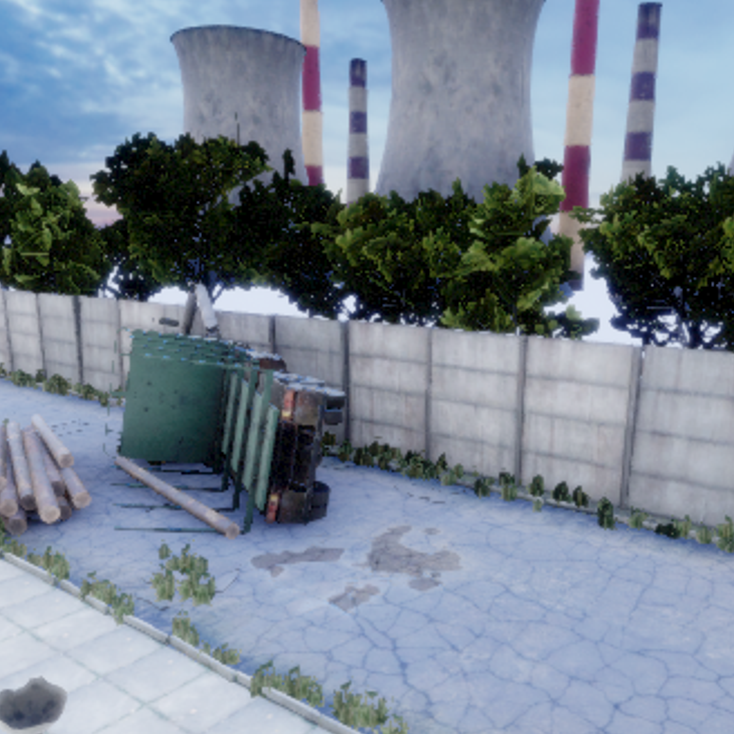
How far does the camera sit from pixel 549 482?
16.9m

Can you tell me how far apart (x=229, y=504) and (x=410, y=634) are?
703 centimetres

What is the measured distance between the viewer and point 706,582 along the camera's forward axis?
469 inches

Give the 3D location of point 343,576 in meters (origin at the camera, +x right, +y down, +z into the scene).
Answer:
(-0.39, 3.76, 12.48)

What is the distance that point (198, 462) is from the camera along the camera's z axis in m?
19.4

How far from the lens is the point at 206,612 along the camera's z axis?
11.3 meters

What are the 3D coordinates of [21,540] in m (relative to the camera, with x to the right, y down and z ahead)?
(-6.68, 3.47, 14.36)

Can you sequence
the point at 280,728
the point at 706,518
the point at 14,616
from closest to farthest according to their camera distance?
the point at 280,728 < the point at 14,616 < the point at 706,518

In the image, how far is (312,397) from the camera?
14522 millimetres

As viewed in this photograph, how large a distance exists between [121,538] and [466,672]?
26.2ft

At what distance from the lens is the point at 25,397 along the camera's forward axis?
2880cm

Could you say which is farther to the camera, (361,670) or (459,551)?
(459,551)

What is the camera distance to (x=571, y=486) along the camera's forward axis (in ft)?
54.1

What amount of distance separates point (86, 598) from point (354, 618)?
435 centimetres

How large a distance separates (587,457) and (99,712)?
1142 centimetres

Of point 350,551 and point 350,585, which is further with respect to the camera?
point 350,551

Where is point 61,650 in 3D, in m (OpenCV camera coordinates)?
(-4.30, 4.07, 10.25)

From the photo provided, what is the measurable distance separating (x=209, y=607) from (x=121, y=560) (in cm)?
274

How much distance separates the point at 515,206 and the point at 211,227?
43.3ft

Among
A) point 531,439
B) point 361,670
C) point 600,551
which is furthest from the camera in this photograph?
point 531,439

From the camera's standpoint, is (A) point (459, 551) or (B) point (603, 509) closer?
(A) point (459, 551)

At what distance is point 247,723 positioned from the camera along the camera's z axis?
27.7 feet

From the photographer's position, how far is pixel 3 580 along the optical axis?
1257 centimetres
